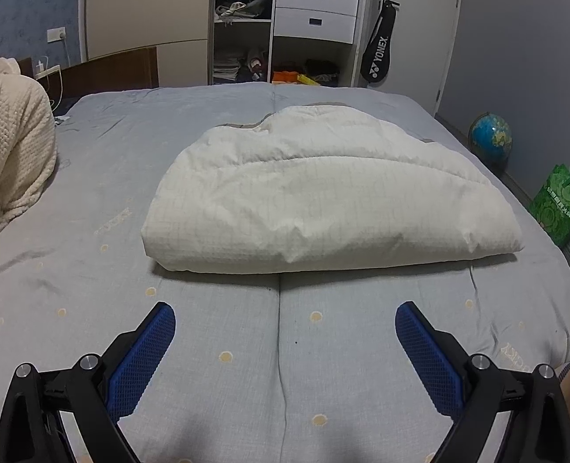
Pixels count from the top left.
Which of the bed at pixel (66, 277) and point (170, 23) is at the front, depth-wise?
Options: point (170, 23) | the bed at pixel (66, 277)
the bed at pixel (66, 277)

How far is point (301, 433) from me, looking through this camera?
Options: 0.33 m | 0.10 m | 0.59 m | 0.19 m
0.19 m

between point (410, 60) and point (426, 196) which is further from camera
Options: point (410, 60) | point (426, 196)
point (410, 60)

